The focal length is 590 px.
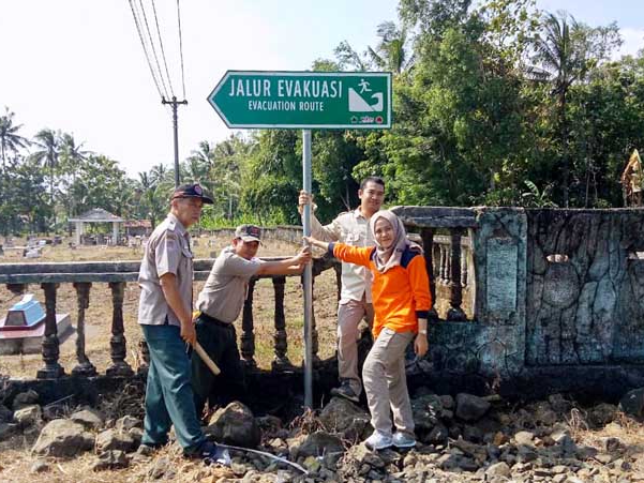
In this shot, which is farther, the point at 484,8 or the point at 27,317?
the point at 484,8

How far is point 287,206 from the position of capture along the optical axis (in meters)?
32.0

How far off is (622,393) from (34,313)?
7358 millimetres

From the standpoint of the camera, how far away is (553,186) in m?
22.8

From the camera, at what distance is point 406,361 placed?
14.2 ft

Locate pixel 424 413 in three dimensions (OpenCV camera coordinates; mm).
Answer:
(660, 1106, 3748)

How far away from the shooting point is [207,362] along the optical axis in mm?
3591

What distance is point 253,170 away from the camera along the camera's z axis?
3330cm

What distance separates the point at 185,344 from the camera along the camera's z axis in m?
3.66

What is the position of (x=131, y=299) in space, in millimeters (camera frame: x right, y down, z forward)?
(-3938, 1194, 12142)

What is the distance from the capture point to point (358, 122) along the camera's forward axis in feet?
12.7

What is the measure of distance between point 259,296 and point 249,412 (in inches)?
299

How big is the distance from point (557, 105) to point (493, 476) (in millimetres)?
21069

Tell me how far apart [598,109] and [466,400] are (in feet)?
68.5

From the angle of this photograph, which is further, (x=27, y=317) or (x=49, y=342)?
(x=27, y=317)

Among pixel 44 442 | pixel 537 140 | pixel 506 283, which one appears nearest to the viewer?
pixel 44 442

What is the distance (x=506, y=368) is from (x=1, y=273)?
373 cm

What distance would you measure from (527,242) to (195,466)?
269cm

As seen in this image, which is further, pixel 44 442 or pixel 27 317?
pixel 27 317

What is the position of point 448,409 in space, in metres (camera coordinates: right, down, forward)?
(0.84, 1.12, 3.90)

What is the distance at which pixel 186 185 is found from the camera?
3.54 metres

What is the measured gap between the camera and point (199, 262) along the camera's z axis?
4363 millimetres

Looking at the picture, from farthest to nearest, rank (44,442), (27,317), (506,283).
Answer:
1. (27,317)
2. (506,283)
3. (44,442)
